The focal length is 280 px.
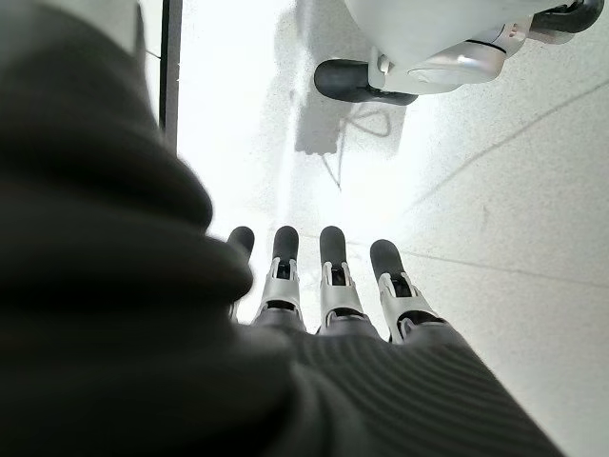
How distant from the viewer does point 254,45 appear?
21.30 inches

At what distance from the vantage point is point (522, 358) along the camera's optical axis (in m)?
0.538

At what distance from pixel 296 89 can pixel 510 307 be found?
574 mm

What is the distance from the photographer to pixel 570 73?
437mm

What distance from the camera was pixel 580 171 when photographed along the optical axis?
462 mm

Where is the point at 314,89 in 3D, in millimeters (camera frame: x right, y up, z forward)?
(62, 268, 536)

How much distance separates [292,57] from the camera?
1.751 feet

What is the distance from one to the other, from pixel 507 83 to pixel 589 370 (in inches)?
22.10

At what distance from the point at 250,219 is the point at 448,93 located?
0.427 metres

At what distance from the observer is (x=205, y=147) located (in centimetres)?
59.6

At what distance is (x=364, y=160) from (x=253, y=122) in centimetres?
23.4

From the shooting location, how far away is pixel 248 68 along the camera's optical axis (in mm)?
552

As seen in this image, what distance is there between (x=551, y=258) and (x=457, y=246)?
0.156 meters

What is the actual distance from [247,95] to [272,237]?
291 mm

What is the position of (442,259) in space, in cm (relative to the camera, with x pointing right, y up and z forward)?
(30.3, -5.5, 53.5)

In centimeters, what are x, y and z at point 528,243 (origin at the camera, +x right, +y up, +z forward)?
(43.6, -2.3, 49.8)

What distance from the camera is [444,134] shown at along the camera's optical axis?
0.495 m

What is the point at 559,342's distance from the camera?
0.522 m
